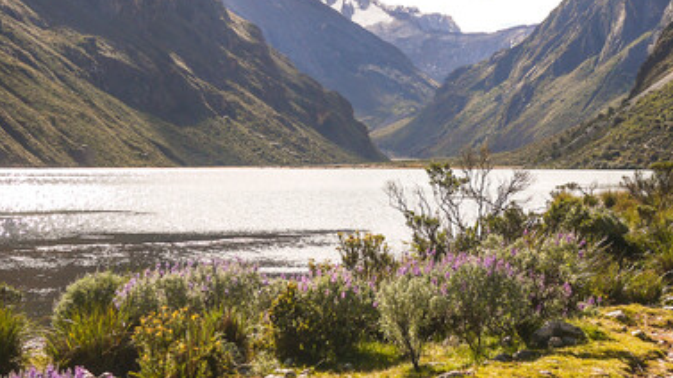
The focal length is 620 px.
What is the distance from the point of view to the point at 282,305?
1236 centimetres

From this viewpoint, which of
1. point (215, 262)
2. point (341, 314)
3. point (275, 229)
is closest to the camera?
point (341, 314)

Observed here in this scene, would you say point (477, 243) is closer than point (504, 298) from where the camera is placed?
No

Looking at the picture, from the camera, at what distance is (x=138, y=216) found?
69.4 m

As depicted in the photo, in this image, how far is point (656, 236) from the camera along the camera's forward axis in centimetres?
1957

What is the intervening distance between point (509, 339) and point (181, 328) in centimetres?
591

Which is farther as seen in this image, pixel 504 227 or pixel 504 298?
pixel 504 227

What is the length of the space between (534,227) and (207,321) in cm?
1227

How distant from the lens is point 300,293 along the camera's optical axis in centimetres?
1233

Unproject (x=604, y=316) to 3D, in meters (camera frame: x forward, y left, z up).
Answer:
(12.82, -5.94, -2.85)

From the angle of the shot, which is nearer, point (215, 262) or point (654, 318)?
point (654, 318)

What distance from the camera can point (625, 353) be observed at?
964cm

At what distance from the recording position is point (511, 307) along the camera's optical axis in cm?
1070

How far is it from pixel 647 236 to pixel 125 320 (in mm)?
16283

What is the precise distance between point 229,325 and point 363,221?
47522 mm

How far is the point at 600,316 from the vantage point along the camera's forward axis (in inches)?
505

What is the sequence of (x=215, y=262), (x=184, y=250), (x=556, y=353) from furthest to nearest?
(x=184, y=250), (x=215, y=262), (x=556, y=353)

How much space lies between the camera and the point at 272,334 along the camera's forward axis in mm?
12917

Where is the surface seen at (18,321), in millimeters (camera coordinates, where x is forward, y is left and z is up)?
(12363, 5637, -2452)

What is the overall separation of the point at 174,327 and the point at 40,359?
296cm

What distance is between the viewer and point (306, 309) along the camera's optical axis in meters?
12.2

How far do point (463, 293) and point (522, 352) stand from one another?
1427mm

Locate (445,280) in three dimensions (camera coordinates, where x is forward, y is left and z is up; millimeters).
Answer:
(11003, -1996, -1680)
